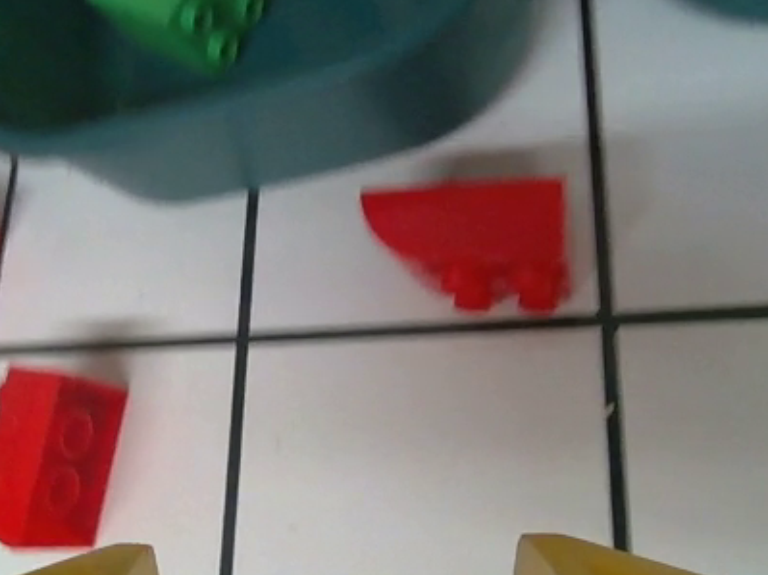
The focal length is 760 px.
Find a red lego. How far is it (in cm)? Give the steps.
Position in the image: (51, 447)
Opposite edges: (27, 546), (66, 375)
Span in pixels = √((66 - 27)² + (546 - 375)²) = 175 px
True span ≈ 4.5 cm
Distance from the camera = focal length · true span / span in pixels = 760 · 4.5 / 175 = 19.5 cm
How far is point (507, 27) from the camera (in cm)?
17.8
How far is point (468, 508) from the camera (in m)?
0.185
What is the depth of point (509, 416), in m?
0.188
